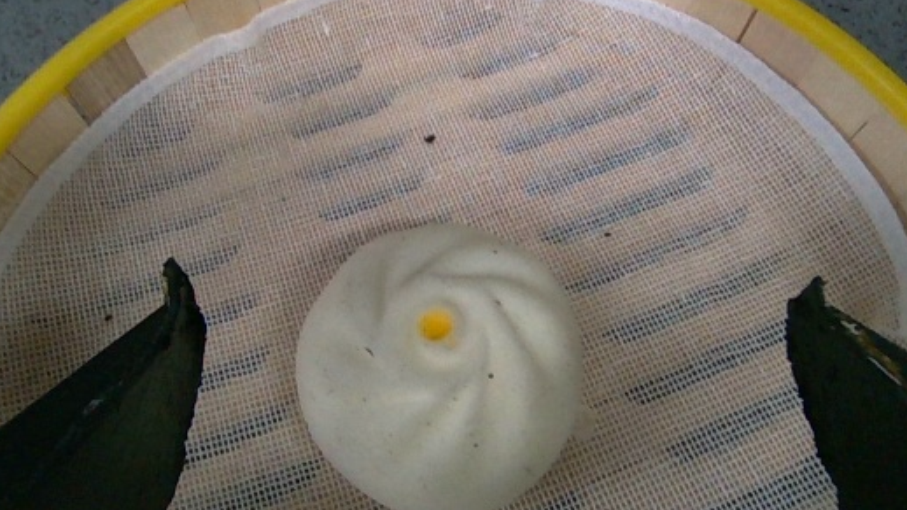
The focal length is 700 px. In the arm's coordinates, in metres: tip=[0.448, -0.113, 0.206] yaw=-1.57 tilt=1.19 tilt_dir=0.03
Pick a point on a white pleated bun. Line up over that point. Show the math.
White pleated bun: pixel (440, 370)
Going straight down, the gripper lands at: (484, 384)
Offset right in the picture ~ -0.007 m
Offset up in the picture ~ 0.002 m
Picture right, in the arm's axes = (cos(yaw), sin(yaw)) = (cos(-1.57), sin(-1.57)) = (0.001, -1.000)
Picture up, in the arm's axes = (-sin(yaw), cos(yaw)) = (1.000, 0.001)
Move = offset right * picture right + offset up * picture up = -0.007 * (0.001, -1.000) + 0.002 * (1.000, 0.001) = (0.002, 0.007) m
Target = tip + move = (0.448, -0.113) + (0.002, 0.007) = (0.450, -0.106) m
Length of the move = sqrt(0.002**2 + 0.007**2) = 0.007 m
Lined up before the move (within 0.02 m)? 0.007 < 0.02, so yes
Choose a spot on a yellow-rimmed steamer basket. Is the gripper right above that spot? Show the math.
Yellow-rimmed steamer basket: pixel (77, 48)
Going straight down, the gripper lands at: (484, 384)
Offset right in the picture ~ -0.090 m
Offset up in the picture ~ 0.073 m
Picture right, in the arm's axes = (cos(yaw), sin(yaw)) = (cos(-1.57), sin(-1.57)) = (0.001, -1.000)
Picture up, in the arm's axes = (-sin(yaw), cos(yaw)) = (1.000, 0.001)
Move = offset right * picture right + offset up * picture up = -0.090 * (0.001, -1.000) + 0.073 * (1.000, 0.001) = (0.073, 0.090) m
Target = tip + move = (0.448, -0.113) + (0.073, 0.090) = (0.521, -0.023) m
Length of the move = sqrt(0.073**2 + 0.090**2) = 0.116 m
Lined up (within 0.02 m)? 0.116 >= 0.02, so no
